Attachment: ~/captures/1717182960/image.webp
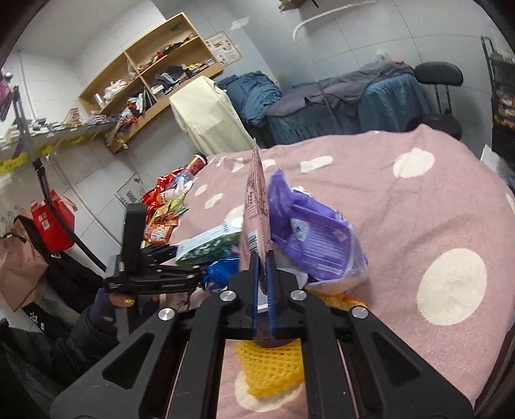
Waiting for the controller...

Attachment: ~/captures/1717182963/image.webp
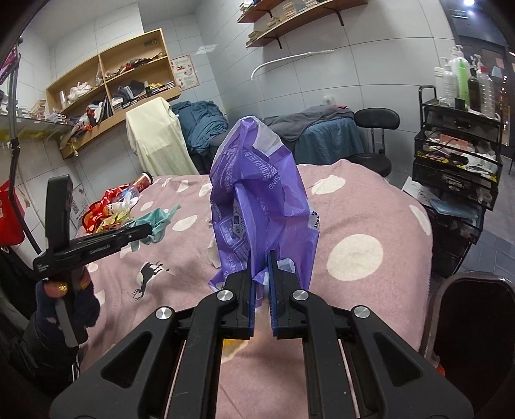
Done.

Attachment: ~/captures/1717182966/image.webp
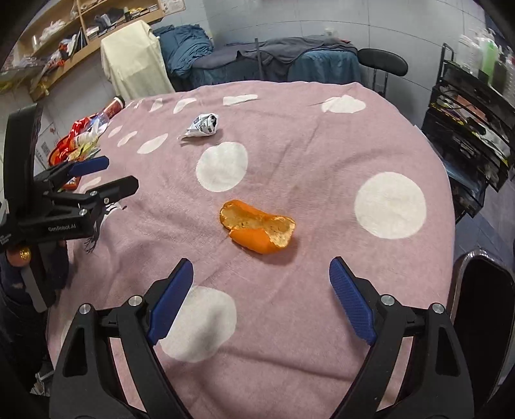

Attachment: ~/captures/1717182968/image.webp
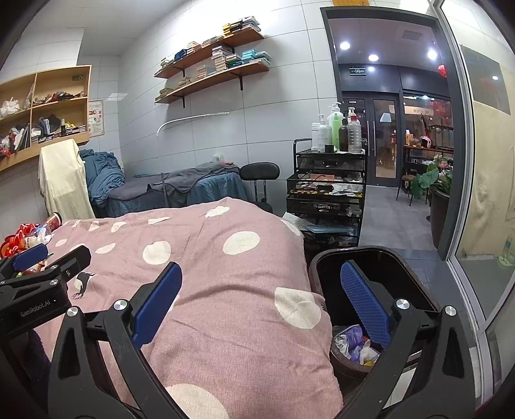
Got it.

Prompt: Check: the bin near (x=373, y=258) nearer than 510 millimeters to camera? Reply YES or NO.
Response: YES

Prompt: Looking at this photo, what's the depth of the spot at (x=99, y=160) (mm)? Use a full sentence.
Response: The spot at (x=99, y=160) has a depth from the camera of 1856 millimeters.

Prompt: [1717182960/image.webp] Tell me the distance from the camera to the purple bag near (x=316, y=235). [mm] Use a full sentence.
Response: Relative to the camera, the purple bag near (x=316, y=235) sits at a depth of 176 millimeters.

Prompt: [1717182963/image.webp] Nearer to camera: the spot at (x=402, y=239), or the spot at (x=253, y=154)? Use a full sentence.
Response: Of the spot at (x=402, y=239) and the spot at (x=253, y=154), nearest the camera position is the spot at (x=253, y=154).

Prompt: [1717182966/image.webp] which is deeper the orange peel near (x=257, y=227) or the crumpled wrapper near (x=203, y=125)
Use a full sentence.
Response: Comparing the orange peel near (x=257, y=227) with the crumpled wrapper near (x=203, y=125), the object at greater depth is the crumpled wrapper.

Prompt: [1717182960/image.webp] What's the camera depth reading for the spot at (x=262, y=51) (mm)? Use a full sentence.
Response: Seen from the camera, the spot at (x=262, y=51) lies at a depth of 2213 millimeters.

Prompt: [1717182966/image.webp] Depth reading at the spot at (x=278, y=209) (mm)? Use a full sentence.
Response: The z-distance from the camera to the spot at (x=278, y=209) is 200 millimeters.

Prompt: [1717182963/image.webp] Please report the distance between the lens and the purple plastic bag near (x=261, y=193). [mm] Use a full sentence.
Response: In camera coordinates, the purple plastic bag near (x=261, y=193) has a depth of 126 millimeters.

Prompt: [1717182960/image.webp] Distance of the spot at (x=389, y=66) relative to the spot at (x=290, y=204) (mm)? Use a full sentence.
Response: From the spot at (x=290, y=204) to the spot at (x=389, y=66) it is 1109 millimeters.

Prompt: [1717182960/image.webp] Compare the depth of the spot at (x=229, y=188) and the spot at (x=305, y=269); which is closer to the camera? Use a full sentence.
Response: Of the spot at (x=229, y=188) and the spot at (x=305, y=269), the one in front from the camera's view is the spot at (x=305, y=269).

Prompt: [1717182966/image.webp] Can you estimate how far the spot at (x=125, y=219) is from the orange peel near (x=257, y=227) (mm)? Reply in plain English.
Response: Straight-line distance, the orange peel near (x=257, y=227) to the spot at (x=125, y=219): 159 millimeters.

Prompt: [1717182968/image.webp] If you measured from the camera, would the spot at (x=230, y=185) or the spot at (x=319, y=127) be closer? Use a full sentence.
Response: Comparing the spot at (x=230, y=185) with the spot at (x=319, y=127), the nearer to the camera is the spot at (x=319, y=127).

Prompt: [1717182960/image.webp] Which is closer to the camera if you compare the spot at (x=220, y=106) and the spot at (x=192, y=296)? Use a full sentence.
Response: Of the spot at (x=220, y=106) and the spot at (x=192, y=296), the one in front from the camera's view is the spot at (x=192, y=296).

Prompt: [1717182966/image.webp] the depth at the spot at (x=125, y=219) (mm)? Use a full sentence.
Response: The camera is separated from the spot at (x=125, y=219) by 194 millimeters.

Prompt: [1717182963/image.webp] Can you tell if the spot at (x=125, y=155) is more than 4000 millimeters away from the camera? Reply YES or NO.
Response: NO

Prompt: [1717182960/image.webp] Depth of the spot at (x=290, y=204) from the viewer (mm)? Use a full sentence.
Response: The distance from the camera to the spot at (x=290, y=204) is 195 millimeters.

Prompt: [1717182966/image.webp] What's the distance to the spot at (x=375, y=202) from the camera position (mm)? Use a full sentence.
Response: The spot at (x=375, y=202) sits 148 millimeters from the camera.

